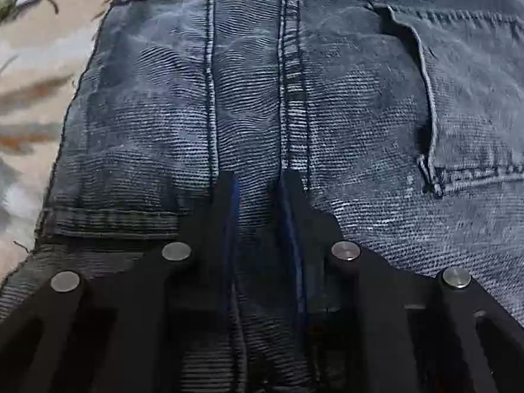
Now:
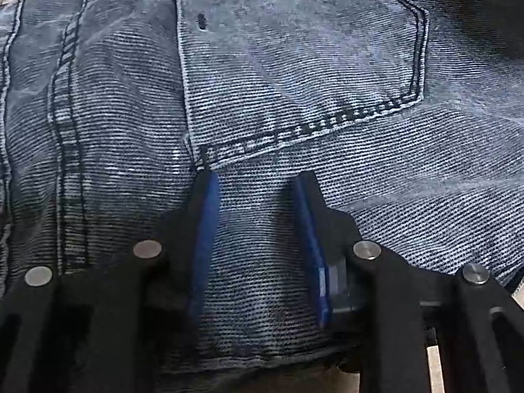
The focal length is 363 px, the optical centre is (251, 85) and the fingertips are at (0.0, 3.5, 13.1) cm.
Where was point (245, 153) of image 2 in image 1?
[473, 180]
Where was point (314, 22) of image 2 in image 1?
[507, 78]
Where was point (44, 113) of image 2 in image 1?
[270, 147]
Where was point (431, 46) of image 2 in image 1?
out of view
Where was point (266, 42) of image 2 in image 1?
[479, 88]
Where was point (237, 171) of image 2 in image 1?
[465, 196]
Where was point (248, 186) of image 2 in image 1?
[471, 212]
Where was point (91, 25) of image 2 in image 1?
[318, 55]
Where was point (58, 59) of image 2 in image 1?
[280, 85]
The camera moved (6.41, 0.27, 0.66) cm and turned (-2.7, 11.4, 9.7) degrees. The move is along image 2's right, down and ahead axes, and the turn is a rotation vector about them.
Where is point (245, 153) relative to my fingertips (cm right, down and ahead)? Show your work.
In image 1: (473, 180)
Lens distortion: too large to triangulate
Estimated depth ~ 11.9 cm
Right of the camera = (x - centre x) * depth / focal length = (245 - 251) * 11.9 / 363 = -0.2 cm
Down from the camera = (y - centre y) * depth / focal length = (153 - 85) * 11.9 / 363 = 2.2 cm
From the fingertips = (right, down, depth) - fingertips = (-0.2, 2.2, 11.9) - (0.0, 3.5, 13.1) = (-0.2, -1.3, -1.2) cm
If I closed now, would that point be between the fingertips? maybe
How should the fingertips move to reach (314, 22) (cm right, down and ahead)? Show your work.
In image 1: (507, 78)
Lens distortion: too large to triangulate
Estimated depth ~ 16.3 cm
Right of the camera = (x - centre x) * depth / focal length = (314 - 251) * 16.3 / 363 = 2.8 cm
Down from the camera = (y - centre y) * depth / focal length = (22 - 85) * 16.3 / 363 = -2.8 cm
From the fingertips = (right, down, depth) - fingertips = (2.8, -2.8, 16.3) - (0.0, 3.5, 13.1) = (2.8, -6.3, 3.2) cm
If I closed now, would that point be between the fingertips? no
